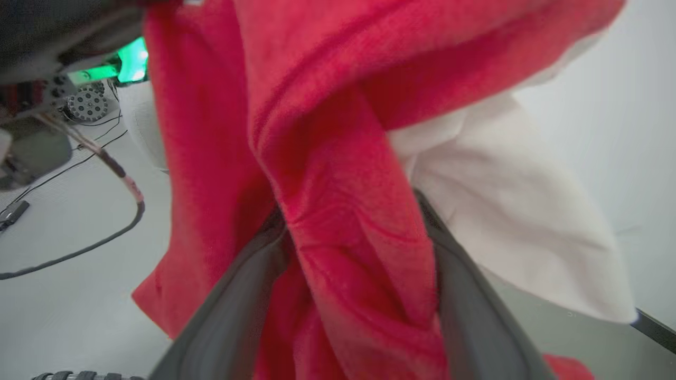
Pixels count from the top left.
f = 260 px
Query: As seen in the photo, which lies farther from the camera: pixel 591,331 or pixel 632,125?
Result: pixel 591,331
Query: Give me the depth of pixel 566,148. [centimeters] Just the number.
Result: 42.2
Query: Taking depth into account, what's the distance between pixel 628,172 and pixel 631,252? [centimeters] Just the number.
Result: 13.8
Query: If I'm looking through this camera, how far away is pixel 632,149? [centimeters] Just the number.
Result: 34.7
Query: What depth would a depth sensor at the camera report for pixel 602,121? [centimeters] Just the number.
Result: 36.4
Query: What is the Euclidean distance between pixel 632,149 and pixel 632,125? [centimeters] Just the number.
Result: 3.5
Query: What is the depth value of pixel 628,172? [centimeters] Just the number.
Result: 36.2
Query: Give me the direct distance from pixel 566,148 to pixel 591,331. [centimeters] Just the number.
Result: 34.6
